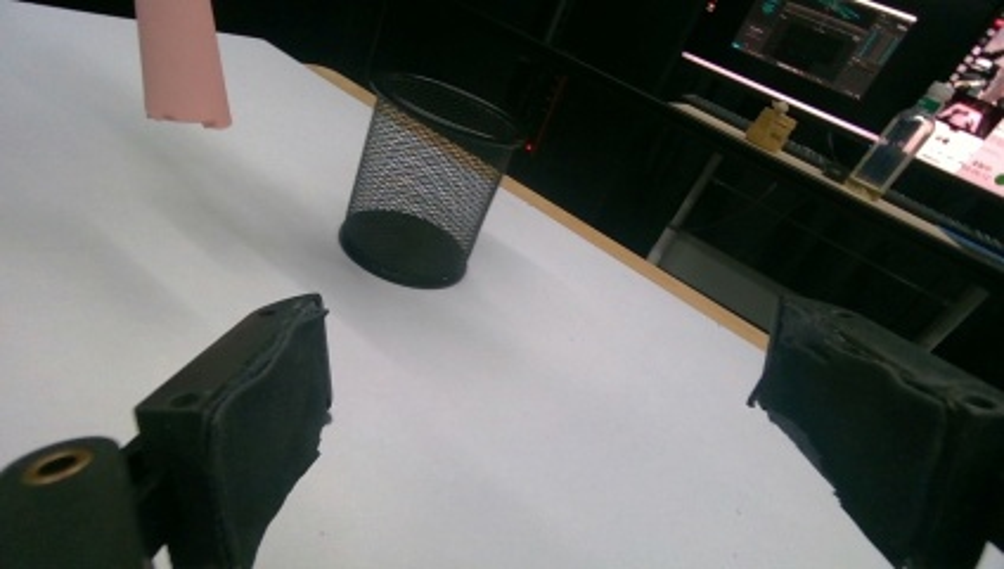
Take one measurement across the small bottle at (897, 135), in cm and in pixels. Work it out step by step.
Actual size ~ 7.7 cm
Edges: (886, 126), (916, 150)
Size in the image = sqrt((916 - 886)**2 + (150 - 126)**2) = 38 px
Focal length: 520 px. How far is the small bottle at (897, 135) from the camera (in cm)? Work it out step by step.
Depth = focal length * actual size / size in the image = 520 * 7.7 / 38 = 105.4 cm
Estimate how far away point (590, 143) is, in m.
1.874
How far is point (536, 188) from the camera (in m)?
2.044
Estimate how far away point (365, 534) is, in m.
0.170
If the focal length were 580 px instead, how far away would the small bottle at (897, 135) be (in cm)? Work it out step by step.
Depth = focal length * actual size / size in the image = 580 * 7.7 / 38 = 117.5 cm
